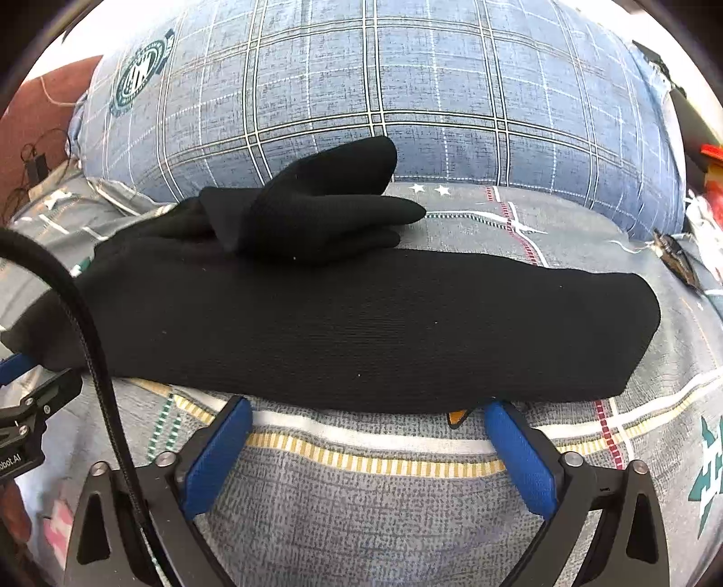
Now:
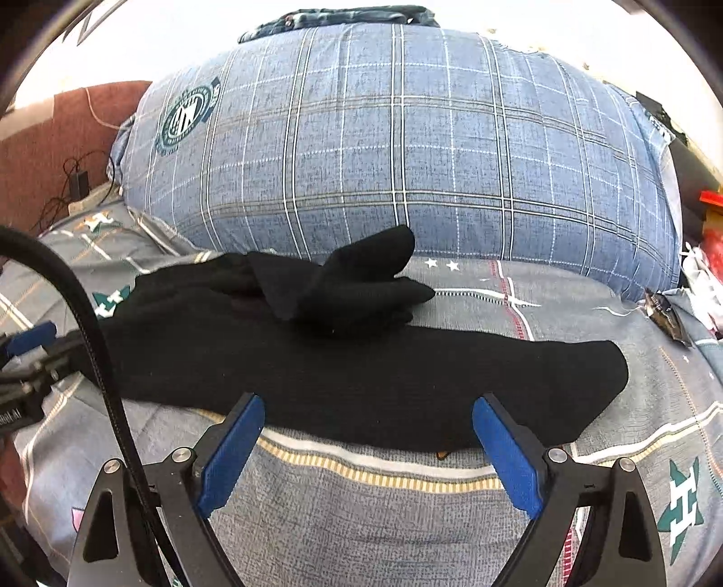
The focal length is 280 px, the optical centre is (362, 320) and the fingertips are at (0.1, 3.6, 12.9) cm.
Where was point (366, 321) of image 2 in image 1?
[339, 242]
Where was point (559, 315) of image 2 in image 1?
[571, 244]
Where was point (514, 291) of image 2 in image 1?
[518, 216]
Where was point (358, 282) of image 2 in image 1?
[321, 195]
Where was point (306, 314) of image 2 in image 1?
[256, 235]
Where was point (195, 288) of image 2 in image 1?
[143, 239]
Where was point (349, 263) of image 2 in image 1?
[312, 172]
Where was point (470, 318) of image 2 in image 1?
[470, 241]
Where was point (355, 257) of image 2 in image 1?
[319, 169]
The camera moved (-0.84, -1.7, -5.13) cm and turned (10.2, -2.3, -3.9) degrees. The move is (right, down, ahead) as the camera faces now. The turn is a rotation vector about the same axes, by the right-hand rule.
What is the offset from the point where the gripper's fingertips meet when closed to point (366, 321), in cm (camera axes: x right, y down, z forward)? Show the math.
In image 1: (339, 242)
Lens distortion: small
Without the rotation = (339, 242) rotated by (-10.2, 2.3, 3.9) degrees = (354, 293)
Disparity in y = 293 - 321 = -28 px
Pixels from centre = 293 - 320 = -27 px
Depth = (focal length * move down - pixels from centre * move ahead) / disparity = (280 * (-1.7) - (-27) * (-5.13)) / (-28) = (-476 - 138.51) / (-28) = -614.51 / (-28) = 21.9 cm
Right of the camera = (x - centre x) * depth / focal length = (366 - 362) * 21.9 / 280 = 0.3 cm
Down from the camera = (y - centre y) * depth / focal length = (321 - 320) * 21.9 / 280 = 0.1 cm
Offset = (right, down, depth) - fingertips = (0.3, 0.1, 21.9) - (0.1, 3.6, 12.9) = (0.2, -3.5, 9.0) cm
Would closing now pinch that exact spot? no
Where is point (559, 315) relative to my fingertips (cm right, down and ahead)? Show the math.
In image 1: (571, 244)
Lens distortion: too large to triangulate
Depth: about 26.2 cm
Right of the camera: about 22.5 cm
Down from the camera: about -0.5 cm
Offset = (right, down, depth) - fingertips = (22.5, -0.5, 26.2) - (0.1, 3.6, 12.9) = (22.4, -4.1, 13.3) cm
Would closing now pinch that exact spot? no
